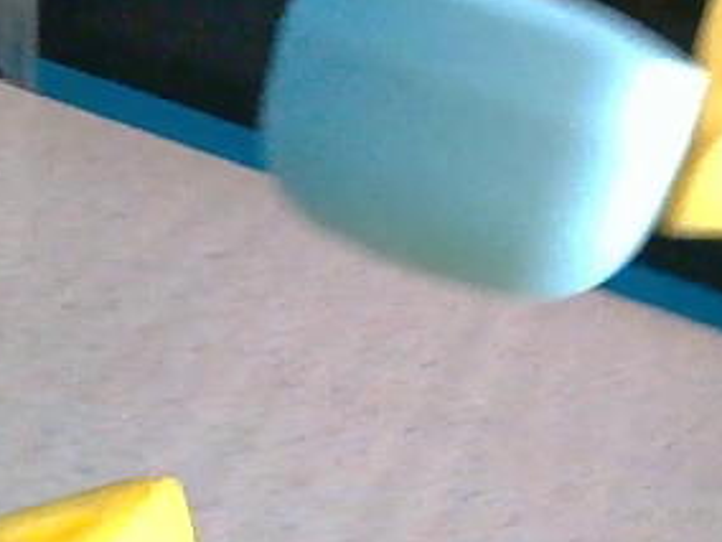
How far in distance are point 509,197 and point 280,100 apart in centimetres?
2.2

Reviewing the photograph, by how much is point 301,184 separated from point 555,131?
2.3cm

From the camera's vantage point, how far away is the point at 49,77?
2.910ft

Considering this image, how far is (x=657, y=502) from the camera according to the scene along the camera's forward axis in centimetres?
54.1

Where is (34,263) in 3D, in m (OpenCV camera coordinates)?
(-0.199, -0.006, 0.642)

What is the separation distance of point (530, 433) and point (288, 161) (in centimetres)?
51.0

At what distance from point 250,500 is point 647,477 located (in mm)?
220

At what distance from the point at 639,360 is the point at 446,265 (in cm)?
59.2

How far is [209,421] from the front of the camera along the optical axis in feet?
1.807

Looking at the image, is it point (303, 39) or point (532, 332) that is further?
point (532, 332)

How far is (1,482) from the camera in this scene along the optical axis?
19.72 inches

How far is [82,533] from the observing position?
0.081m

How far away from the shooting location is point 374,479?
53.1 centimetres

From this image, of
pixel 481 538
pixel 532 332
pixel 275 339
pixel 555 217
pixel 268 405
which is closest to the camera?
pixel 555 217

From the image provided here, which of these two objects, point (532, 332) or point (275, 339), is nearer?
point (275, 339)

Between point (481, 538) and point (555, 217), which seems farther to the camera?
point (481, 538)

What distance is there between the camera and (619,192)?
0.079 metres

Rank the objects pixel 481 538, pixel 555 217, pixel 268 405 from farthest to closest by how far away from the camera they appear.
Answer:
pixel 268 405
pixel 481 538
pixel 555 217

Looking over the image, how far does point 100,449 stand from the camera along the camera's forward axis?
1.722 ft

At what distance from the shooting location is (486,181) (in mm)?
78

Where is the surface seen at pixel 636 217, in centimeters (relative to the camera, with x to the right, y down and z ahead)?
(2.4, -0.5, 8.4)

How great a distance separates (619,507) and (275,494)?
18.2 cm

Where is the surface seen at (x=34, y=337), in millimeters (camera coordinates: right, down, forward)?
(-180, 35, 585)
